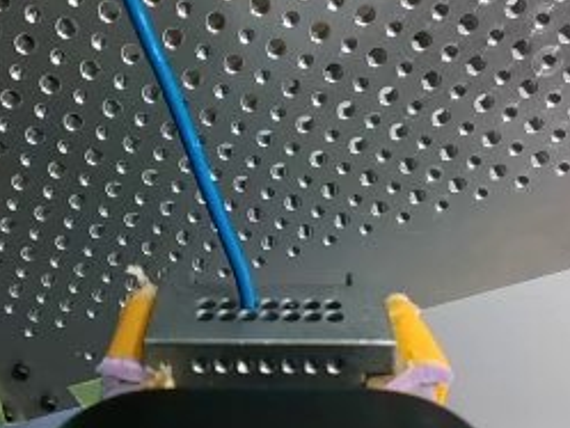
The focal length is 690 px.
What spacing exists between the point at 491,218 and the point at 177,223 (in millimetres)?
163

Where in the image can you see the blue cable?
[175,113]

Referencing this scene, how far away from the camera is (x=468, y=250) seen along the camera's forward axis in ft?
1.233

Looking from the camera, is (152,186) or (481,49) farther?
(152,186)

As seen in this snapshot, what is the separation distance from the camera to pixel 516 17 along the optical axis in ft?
0.988

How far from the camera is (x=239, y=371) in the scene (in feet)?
0.373

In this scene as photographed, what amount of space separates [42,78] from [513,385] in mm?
337

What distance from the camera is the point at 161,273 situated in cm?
37.4

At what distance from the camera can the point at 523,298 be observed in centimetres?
40.2

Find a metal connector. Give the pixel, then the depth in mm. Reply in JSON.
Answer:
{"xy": [266, 337], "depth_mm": 112}

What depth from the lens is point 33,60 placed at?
0.298m

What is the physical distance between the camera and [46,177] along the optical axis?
0.333m

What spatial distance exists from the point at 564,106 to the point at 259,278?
0.575ft

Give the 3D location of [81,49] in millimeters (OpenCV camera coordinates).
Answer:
(-88, -72, 297)

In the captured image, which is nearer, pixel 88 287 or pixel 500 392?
pixel 88 287

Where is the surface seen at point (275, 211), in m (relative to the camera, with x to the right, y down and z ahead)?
(-0.005, -0.001, 0.353)

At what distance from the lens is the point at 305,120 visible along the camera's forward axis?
0.329 m

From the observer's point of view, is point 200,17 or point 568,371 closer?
point 200,17

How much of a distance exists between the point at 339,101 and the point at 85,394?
247 millimetres
